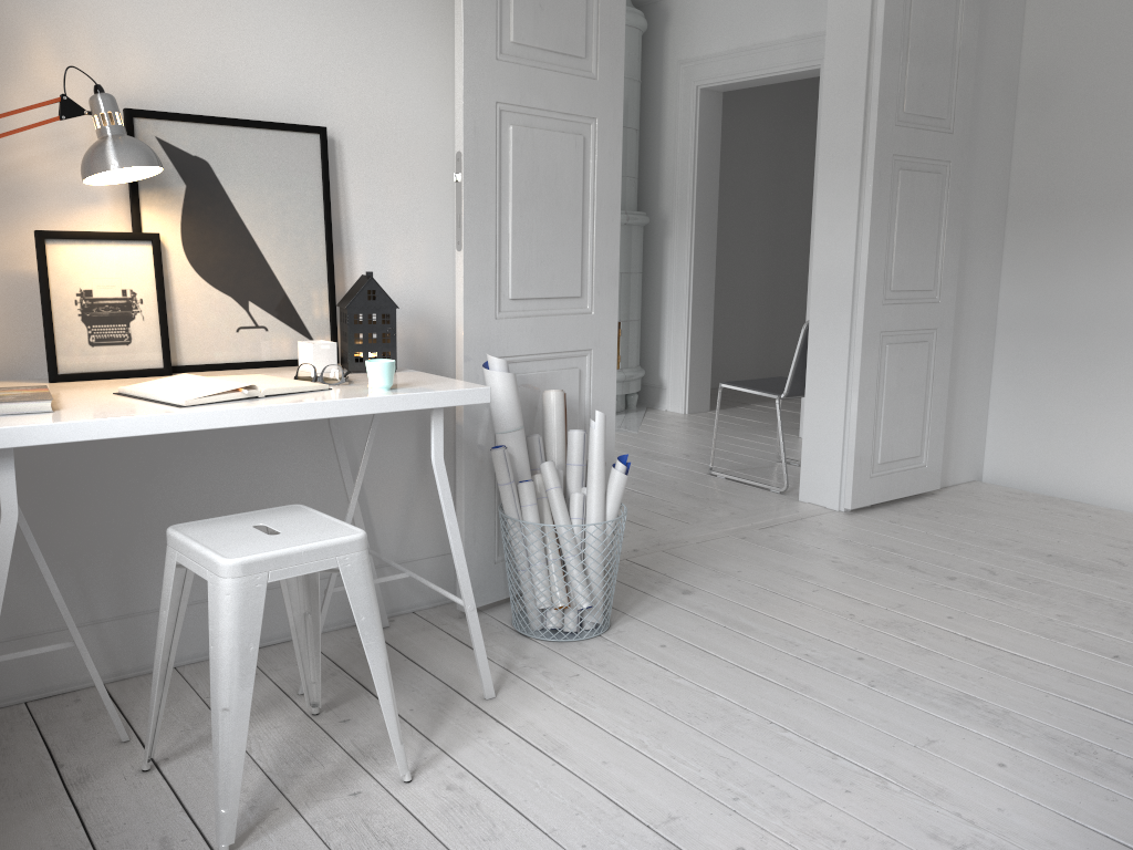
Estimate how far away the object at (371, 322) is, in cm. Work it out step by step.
Opposite edges: (364, 272), (364, 371)
True span ≈ 24.8 cm
Apparent span = 371 − 272 = 99 px
Focal length ≈ 980 px
Depth = focal length × true span ÷ apparent span = 980 × 24.8 ÷ 99 = 245.5 cm
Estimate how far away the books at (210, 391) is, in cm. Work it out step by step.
Opposite edges: (118, 389), (326, 389)
True span ≈ 43.9 cm
Apparent span = 326 − 118 = 208 px
Depth = focal length × true span ÷ apparent span = 980 × 43.9 ÷ 208 = 206.8 cm
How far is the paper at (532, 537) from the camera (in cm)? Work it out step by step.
Opposite edges: (524, 480), (545, 609)
True span ≈ 36.9 cm
Apparent span = √((545 − 524)² + (609 − 480)²) = 131 px
Depth = focal length × true span ÷ apparent span = 980 × 36.9 ÷ 131 = 276.0 cm
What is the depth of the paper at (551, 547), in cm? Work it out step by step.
Opposite edges: (533, 473), (564, 620)
True span ≈ 43.2 cm
Apparent span = √((564 − 533)² + (620 − 473)²) = 150 px
Depth = focal length × true span ÷ apparent span = 980 × 43.2 ÷ 150 = 282.2 cm
